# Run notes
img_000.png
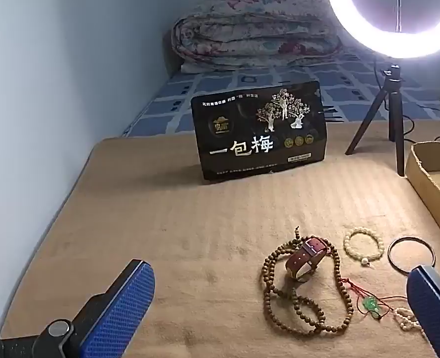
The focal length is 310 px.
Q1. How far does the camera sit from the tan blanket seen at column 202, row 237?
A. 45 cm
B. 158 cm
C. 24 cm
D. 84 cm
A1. A

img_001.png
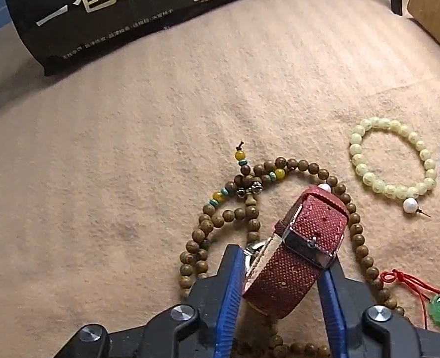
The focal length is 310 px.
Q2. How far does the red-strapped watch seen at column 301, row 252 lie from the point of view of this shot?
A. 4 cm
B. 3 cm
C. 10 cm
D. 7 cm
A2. C

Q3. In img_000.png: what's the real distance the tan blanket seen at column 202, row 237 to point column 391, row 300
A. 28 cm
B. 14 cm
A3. A

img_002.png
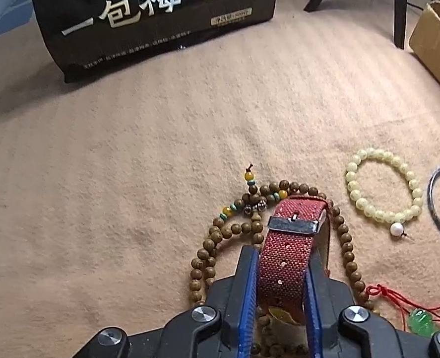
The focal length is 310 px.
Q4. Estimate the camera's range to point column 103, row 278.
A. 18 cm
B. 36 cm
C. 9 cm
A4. A

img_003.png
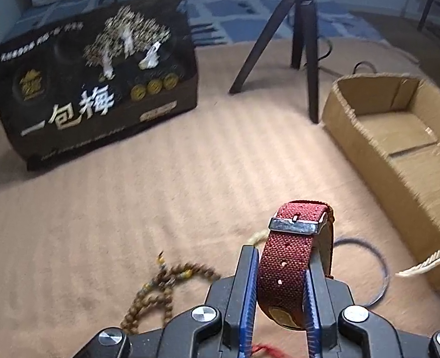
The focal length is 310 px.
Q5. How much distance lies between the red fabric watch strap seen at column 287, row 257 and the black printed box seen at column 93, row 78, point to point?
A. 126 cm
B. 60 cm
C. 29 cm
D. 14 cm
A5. C

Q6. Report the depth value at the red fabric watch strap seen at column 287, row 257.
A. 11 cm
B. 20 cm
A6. A

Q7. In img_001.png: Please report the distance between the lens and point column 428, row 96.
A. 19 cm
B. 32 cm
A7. A

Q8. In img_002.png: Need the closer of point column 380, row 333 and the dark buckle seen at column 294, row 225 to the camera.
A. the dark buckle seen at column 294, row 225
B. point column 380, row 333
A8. B

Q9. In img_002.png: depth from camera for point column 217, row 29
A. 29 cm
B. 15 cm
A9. A

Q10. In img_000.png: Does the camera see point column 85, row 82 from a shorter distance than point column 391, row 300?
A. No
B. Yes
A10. A

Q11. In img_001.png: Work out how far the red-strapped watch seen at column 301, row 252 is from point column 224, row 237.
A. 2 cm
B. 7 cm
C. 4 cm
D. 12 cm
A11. B

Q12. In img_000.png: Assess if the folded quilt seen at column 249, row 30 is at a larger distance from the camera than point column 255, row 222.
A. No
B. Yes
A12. B

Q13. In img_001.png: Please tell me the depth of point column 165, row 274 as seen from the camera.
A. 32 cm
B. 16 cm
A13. B

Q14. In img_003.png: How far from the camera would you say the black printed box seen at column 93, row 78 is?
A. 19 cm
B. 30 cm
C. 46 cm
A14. B

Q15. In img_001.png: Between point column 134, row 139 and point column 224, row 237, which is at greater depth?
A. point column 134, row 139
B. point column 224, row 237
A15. A

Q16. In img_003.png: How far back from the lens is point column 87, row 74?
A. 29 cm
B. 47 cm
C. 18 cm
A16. A

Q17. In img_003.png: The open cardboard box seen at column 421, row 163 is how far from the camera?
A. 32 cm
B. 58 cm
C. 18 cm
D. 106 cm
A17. A

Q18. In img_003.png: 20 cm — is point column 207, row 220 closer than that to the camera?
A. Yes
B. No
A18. B

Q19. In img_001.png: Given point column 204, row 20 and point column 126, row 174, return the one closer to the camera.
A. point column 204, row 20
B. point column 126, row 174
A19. B

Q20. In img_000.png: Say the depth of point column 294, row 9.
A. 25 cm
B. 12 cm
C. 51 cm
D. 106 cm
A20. D

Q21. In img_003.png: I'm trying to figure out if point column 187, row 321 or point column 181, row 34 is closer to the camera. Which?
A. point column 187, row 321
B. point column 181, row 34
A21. A

